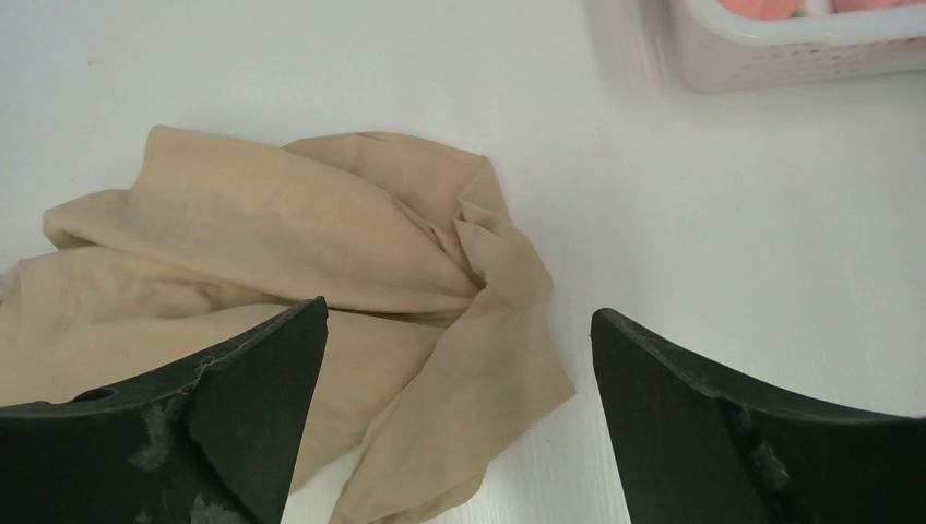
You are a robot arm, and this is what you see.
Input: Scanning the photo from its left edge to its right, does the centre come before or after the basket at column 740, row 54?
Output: Before.
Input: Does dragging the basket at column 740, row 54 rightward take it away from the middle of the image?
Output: Yes.
